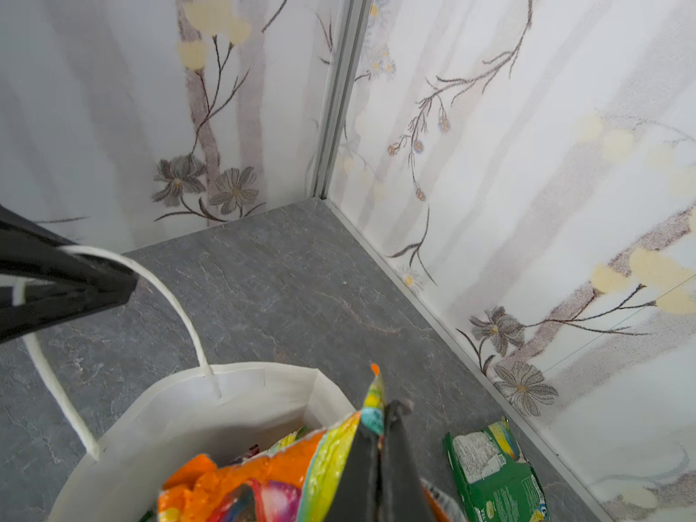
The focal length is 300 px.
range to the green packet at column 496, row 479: 417 mm.
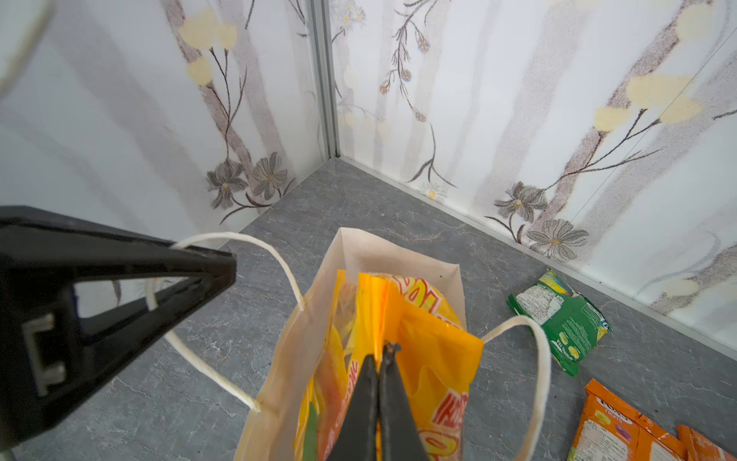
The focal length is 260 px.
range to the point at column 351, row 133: 701 mm.
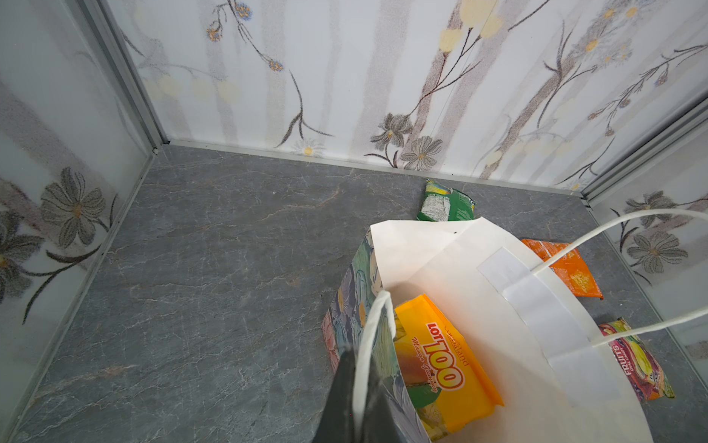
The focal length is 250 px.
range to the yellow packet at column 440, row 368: 288 mm.
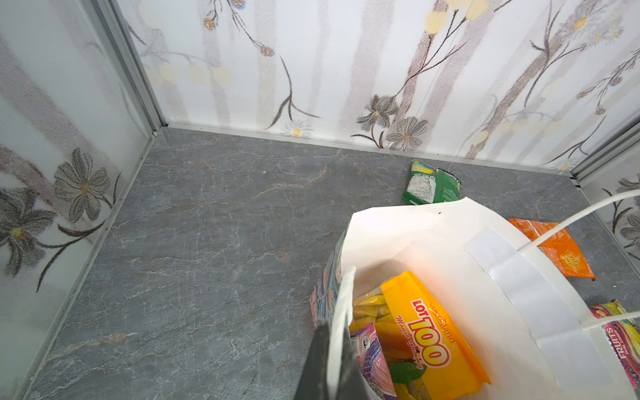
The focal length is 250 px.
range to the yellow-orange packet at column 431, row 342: 280 mm.
